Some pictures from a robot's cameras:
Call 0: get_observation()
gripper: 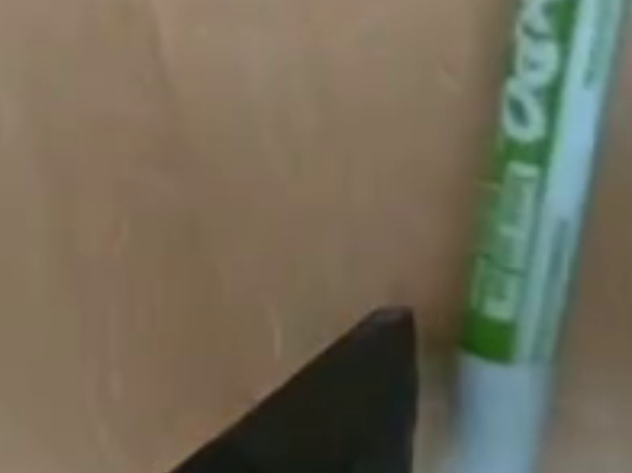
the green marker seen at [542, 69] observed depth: 4in
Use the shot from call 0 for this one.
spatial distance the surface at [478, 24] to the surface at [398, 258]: 1in
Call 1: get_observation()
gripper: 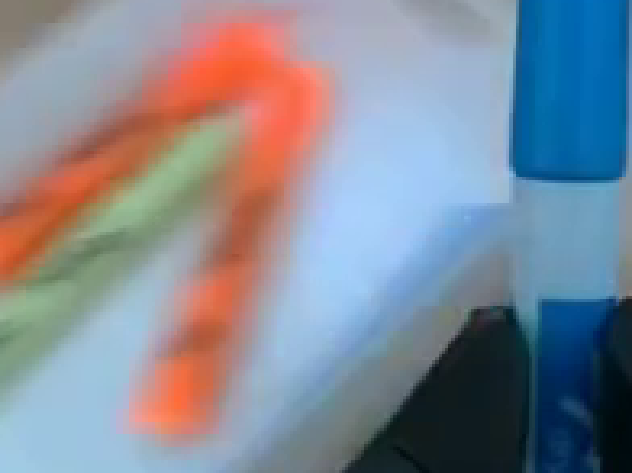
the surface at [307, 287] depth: 12in
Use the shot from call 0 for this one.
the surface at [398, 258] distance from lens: 4in
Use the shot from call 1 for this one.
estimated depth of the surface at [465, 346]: 4in
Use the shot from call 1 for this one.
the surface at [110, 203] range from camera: 13in
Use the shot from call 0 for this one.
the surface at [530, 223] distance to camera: 4in
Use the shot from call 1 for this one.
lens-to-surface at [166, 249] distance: 13in
